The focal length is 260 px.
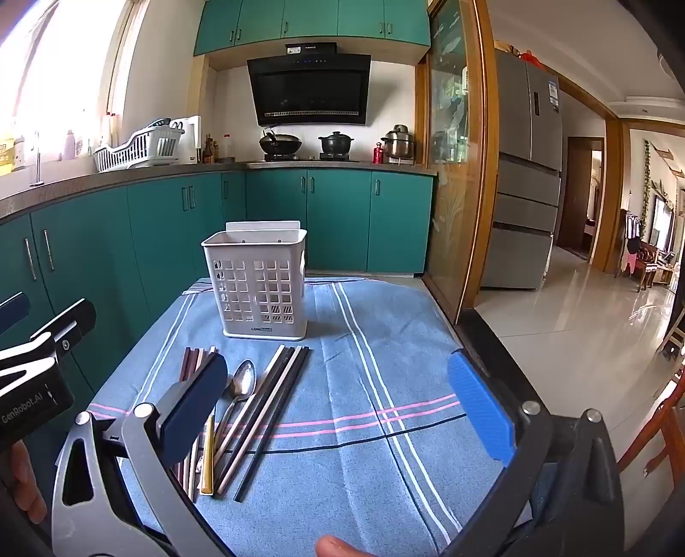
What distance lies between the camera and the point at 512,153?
1349mm

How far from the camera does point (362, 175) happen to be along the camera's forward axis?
1.62 meters

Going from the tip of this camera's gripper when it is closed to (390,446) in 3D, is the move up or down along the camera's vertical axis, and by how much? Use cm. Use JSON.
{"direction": "down", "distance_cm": 13.8}

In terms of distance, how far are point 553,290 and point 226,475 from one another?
259.8cm

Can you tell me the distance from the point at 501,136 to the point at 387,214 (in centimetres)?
98.7

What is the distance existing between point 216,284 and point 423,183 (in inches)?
63.35

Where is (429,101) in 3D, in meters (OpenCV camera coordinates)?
(0.706, -1.375, 1.633)

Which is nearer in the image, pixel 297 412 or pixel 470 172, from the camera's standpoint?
pixel 297 412

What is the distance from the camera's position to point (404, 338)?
15.95 inches

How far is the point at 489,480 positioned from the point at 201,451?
294 millimetres

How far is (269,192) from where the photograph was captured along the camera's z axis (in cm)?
165.7

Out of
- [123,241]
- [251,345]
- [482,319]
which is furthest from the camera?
[482,319]

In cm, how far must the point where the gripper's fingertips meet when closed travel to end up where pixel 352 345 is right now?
26.9

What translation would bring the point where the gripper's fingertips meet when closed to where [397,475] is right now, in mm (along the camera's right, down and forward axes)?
(55, 152, 67)

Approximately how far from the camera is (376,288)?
0.53 m

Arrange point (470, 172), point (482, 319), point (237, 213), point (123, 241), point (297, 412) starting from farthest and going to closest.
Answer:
1. point (237, 213)
2. point (482, 319)
3. point (470, 172)
4. point (123, 241)
5. point (297, 412)

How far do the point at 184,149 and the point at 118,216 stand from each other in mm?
606

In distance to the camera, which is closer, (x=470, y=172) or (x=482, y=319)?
(x=470, y=172)

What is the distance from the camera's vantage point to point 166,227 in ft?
2.75

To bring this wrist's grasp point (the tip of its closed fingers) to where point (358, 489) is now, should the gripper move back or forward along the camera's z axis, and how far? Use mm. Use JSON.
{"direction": "forward", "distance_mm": 55}

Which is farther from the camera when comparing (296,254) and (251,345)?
(251,345)

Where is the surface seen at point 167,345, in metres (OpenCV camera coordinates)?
(-0.279, 0.108, 0.353)

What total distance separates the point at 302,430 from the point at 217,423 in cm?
9.7

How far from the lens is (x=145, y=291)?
0.73m

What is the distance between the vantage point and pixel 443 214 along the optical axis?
5.046 feet

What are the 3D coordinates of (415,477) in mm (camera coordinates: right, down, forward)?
(73, 190, 192)

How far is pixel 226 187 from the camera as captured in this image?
133.3 centimetres
